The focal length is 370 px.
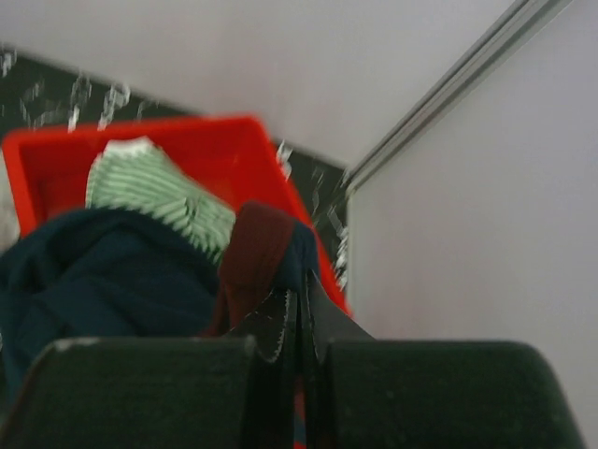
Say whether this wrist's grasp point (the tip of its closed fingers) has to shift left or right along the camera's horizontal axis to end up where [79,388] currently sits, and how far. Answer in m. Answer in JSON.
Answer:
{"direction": "left", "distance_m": 0.017}

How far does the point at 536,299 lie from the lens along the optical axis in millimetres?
310

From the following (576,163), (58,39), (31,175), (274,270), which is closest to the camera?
(274,270)

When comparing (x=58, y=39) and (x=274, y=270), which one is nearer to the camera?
(x=274, y=270)

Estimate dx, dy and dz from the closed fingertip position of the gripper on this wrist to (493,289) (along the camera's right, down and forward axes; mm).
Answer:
(187, 40, 202)

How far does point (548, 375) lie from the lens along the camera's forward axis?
32 millimetres

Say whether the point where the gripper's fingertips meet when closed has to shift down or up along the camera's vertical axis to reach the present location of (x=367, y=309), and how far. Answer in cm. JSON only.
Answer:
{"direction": "down", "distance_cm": 10.0}

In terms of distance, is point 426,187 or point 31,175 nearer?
point 31,175

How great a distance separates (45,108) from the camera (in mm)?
469

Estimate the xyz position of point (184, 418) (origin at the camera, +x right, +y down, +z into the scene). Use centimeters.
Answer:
(-1.0, 1.6, 3.1)

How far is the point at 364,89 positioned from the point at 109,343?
0.53 metres

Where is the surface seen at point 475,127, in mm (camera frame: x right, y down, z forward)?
(203, -119, 429)

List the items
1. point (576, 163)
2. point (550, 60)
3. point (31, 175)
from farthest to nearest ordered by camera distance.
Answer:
point (31, 175)
point (550, 60)
point (576, 163)

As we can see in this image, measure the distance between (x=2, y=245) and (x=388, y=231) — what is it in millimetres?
471

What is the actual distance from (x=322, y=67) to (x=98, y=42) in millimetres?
296

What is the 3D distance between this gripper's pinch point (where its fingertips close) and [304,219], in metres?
0.33

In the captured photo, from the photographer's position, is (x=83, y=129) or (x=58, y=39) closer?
(x=83, y=129)

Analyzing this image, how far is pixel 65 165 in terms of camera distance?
414mm

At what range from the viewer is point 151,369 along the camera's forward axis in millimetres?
32

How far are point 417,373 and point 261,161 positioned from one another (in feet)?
1.59

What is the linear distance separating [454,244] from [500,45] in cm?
22.7

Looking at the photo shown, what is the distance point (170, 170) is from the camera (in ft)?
1.43

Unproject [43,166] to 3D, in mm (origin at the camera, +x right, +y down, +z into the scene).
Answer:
(-287, -68, 401)

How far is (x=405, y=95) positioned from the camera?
511mm

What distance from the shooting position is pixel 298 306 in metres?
0.10

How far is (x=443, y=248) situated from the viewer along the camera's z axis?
429 mm

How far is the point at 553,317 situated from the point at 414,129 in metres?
0.32
